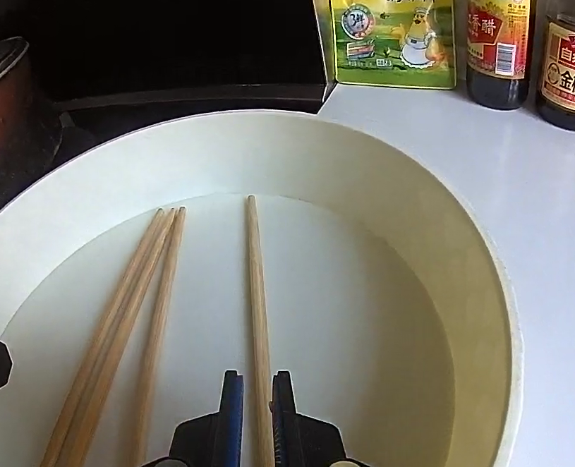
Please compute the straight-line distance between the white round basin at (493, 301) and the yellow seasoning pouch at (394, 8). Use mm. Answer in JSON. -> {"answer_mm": 353}
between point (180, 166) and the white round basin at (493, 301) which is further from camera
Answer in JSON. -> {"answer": "point (180, 166)"}
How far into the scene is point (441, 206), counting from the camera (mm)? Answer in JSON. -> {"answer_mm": 182}
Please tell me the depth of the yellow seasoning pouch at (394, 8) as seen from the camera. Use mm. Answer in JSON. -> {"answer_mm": 386}
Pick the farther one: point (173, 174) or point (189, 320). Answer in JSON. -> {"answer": "point (173, 174)"}
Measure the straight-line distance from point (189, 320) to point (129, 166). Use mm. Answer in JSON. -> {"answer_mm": 116}
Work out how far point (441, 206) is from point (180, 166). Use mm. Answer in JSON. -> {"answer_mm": 167}
